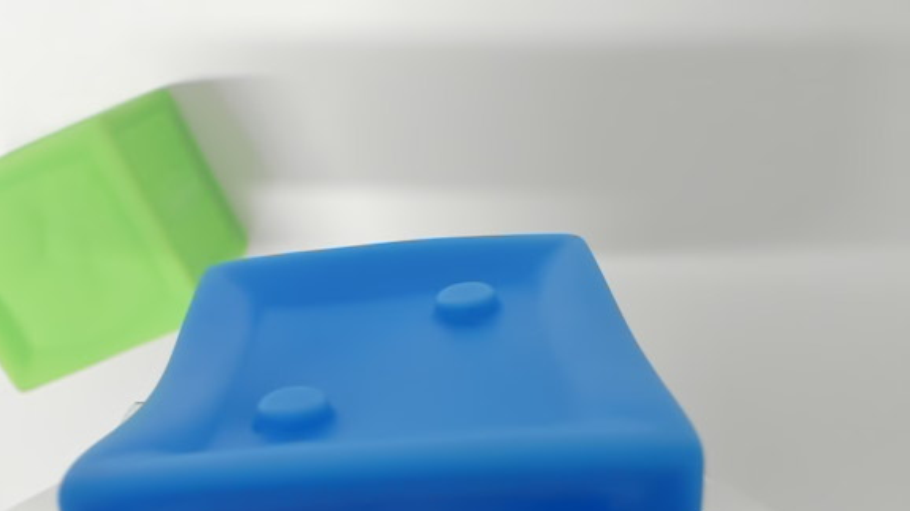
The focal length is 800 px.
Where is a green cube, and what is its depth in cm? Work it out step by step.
Pixel: (75, 246)
Edges: (36, 142), (134, 344)
Size in pixels = √((134 − 36)² + (344 − 142)²) = 225 px
Real size ≈ 5.5 cm
Distance from the camera = focal length × real size / size in pixels = 800 × 5.5 / 225 = 19.6 cm
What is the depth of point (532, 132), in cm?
23.7
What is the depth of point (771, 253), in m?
0.248
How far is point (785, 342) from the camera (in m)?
0.256
